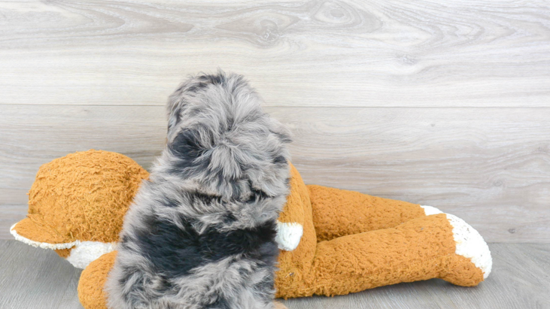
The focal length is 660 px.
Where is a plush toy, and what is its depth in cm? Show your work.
Location: (304, 233)
Opposite edges: (29, 210), (488, 255)
Size in the image = sqrt((488 - 29)^2 + (255 - 210)^2) = 461 px
Physical size ≈ 51.0 cm
Distance = focal length * physical size / size in the image = 660 * 51.0 / 461 = 73.0 cm
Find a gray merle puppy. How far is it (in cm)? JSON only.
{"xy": [200, 234], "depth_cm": 61.6}
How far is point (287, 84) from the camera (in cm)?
81.2
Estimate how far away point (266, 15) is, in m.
0.792
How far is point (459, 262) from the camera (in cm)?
73.5
